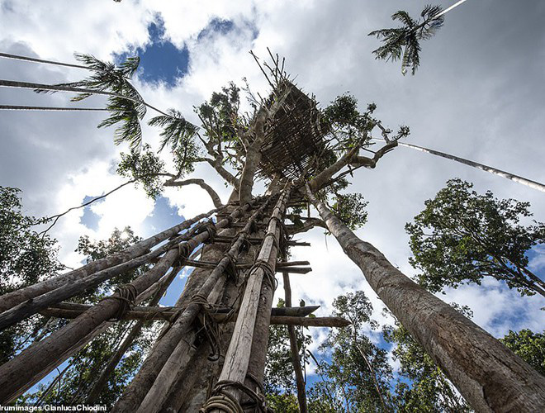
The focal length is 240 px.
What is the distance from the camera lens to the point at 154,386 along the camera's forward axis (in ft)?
4.08

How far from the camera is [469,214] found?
12938 mm

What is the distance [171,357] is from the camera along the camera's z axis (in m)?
1.42

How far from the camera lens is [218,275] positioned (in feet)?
7.12

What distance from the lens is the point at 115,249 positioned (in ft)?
39.0

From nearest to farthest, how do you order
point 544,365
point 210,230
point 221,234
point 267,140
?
1. point 210,230
2. point 221,234
3. point 267,140
4. point 544,365

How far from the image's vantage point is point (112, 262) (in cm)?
200

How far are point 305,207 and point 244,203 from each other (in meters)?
3.23

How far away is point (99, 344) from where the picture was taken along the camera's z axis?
26.4 feet

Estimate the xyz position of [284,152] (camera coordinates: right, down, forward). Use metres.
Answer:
(0.44, -1.98, 8.68)

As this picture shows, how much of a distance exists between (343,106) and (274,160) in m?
4.13

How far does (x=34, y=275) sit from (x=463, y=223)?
20.9m

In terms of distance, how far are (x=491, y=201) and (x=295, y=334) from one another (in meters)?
14.9

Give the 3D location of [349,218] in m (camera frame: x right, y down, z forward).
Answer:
(3.30, 0.51, 10.16)

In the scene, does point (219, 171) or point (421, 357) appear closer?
point (219, 171)

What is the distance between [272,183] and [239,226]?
4678 mm

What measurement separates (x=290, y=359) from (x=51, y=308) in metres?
3.87

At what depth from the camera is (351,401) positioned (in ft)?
50.0

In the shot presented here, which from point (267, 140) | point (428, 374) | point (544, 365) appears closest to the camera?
point (267, 140)

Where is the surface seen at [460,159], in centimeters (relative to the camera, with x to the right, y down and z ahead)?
(320, -79, 404)

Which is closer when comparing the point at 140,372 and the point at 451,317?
the point at 451,317

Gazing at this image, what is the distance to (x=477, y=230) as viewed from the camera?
12742 mm

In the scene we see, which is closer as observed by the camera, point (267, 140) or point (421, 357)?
point (267, 140)
